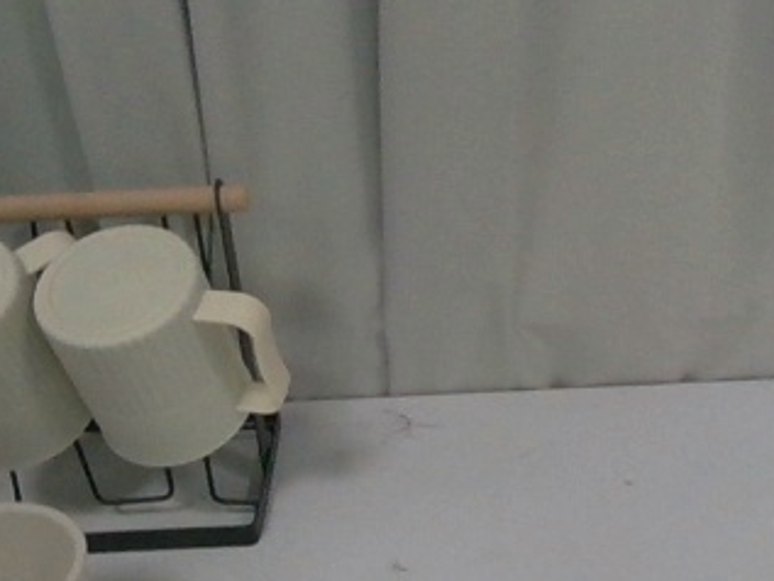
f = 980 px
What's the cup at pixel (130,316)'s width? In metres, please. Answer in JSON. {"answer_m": 0.084}
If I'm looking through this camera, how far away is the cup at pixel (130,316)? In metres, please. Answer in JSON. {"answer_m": 0.427}
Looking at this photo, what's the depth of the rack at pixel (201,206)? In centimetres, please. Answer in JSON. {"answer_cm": 49.5}
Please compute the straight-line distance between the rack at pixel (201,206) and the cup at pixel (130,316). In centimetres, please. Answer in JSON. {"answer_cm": 9.3}
